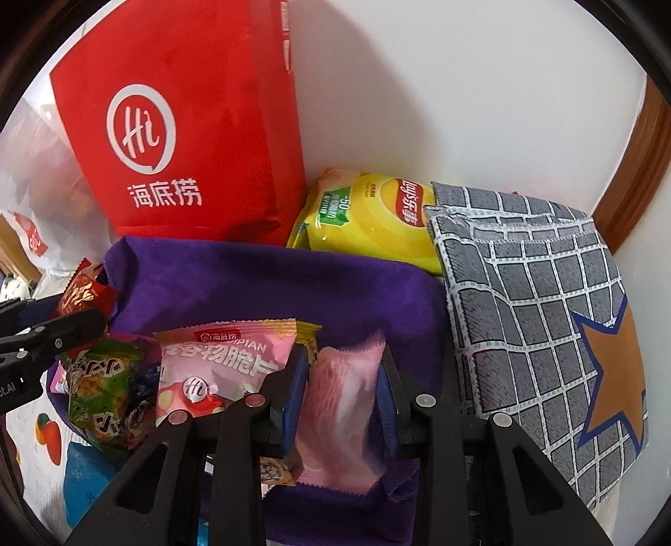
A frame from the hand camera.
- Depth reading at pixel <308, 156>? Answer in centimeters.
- 26 cm
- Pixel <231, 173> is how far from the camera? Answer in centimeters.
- 16 cm
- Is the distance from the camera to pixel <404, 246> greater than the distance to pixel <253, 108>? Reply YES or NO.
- YES
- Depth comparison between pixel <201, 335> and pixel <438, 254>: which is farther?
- Pixel <438, 254>
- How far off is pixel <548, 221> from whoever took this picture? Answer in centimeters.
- 21 cm
